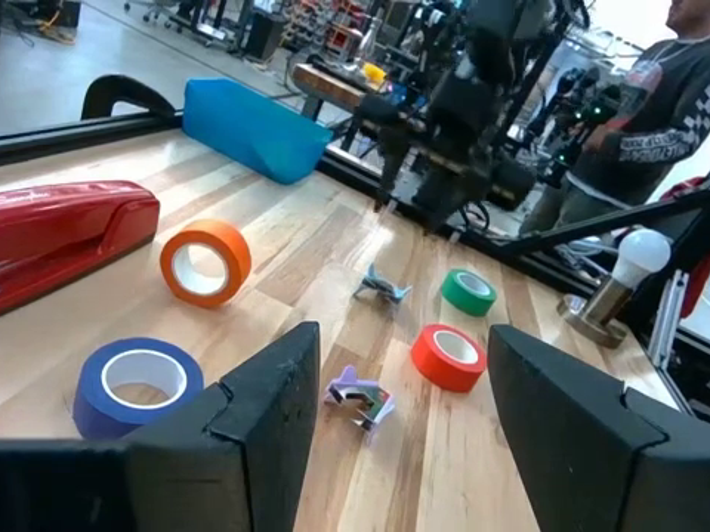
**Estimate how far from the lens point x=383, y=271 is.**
22 inches.

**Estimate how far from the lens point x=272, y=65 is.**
174 inches.

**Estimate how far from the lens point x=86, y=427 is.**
9 inches.

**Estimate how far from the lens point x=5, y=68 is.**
114 inches.

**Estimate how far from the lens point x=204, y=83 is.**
26 inches.

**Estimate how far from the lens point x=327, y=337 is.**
16 inches.

